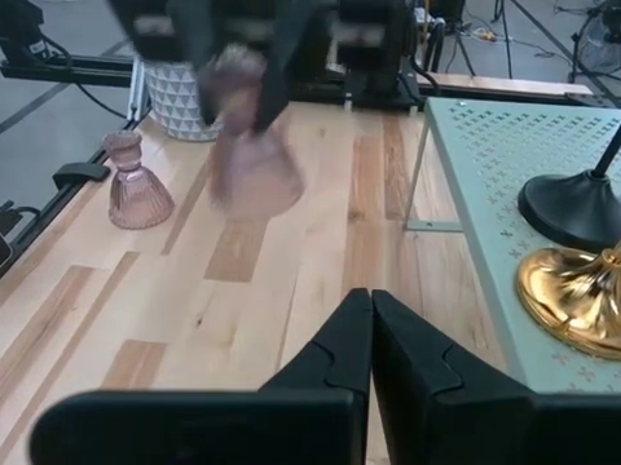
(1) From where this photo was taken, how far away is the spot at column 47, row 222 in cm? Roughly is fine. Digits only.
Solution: 46
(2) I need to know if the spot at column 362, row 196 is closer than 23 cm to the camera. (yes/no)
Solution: No
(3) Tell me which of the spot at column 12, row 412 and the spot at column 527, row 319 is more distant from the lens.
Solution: spot at column 12, row 412
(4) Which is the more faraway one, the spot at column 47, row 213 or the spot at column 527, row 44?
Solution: spot at column 527, row 44
